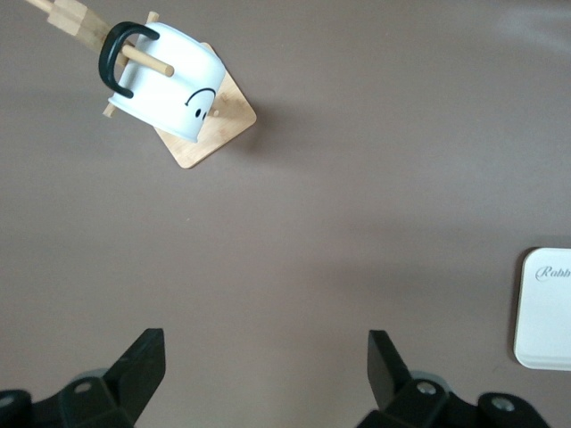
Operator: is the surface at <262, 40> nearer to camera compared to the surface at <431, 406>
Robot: No
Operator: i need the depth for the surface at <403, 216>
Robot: I'd estimate 23.9 inches.
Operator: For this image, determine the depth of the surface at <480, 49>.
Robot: It's roughly 22.6 inches from the lens.
